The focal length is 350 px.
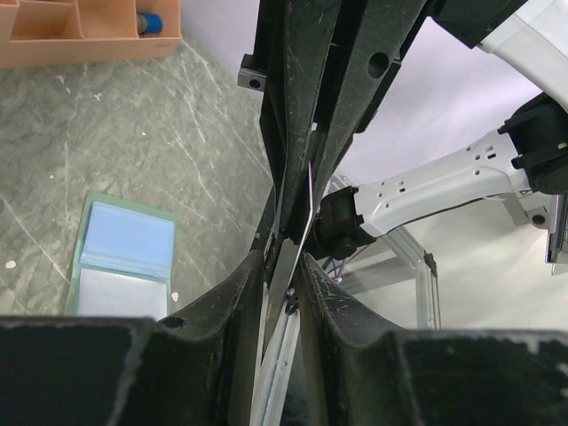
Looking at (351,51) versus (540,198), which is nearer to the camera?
(351,51)

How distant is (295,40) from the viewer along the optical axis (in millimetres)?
130

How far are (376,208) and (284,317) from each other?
208 millimetres

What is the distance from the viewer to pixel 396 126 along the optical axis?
27.92 inches

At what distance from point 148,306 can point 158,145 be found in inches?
8.56

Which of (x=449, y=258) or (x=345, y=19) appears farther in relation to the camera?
(x=449, y=258)

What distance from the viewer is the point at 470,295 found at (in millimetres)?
1239

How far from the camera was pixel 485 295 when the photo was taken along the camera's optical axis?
4.020ft

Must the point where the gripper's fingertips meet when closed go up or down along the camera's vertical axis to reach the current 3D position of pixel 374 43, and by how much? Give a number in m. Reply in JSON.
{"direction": "up", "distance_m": 0.084}

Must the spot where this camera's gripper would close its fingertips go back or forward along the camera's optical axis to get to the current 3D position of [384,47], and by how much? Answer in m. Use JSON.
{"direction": "back", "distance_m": 0.018}

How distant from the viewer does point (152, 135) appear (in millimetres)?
467

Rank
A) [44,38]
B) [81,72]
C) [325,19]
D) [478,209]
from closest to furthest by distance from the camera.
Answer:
[325,19] < [44,38] < [81,72] < [478,209]

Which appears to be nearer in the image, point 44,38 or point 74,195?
point 74,195

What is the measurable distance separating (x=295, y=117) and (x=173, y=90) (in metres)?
0.450

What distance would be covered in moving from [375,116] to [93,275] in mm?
583

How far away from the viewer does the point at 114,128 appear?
42.9 centimetres

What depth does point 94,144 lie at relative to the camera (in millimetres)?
402

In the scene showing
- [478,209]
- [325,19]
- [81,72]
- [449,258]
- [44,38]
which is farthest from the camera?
[449,258]

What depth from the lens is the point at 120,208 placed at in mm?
387

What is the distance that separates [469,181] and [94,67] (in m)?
0.480

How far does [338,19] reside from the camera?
137mm

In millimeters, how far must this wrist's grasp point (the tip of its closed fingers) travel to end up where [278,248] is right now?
9

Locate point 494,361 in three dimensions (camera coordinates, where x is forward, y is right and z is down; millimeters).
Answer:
(31, 19, 13)

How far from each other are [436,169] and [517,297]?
41.70 inches

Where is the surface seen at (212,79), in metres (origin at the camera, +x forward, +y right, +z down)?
(0.606, -0.124, -0.238)

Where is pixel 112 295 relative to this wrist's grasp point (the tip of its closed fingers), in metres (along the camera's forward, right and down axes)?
(0.193, -0.171, 0.061)

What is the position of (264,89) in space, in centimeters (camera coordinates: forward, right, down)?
(19.1, -1.1, -6.9)
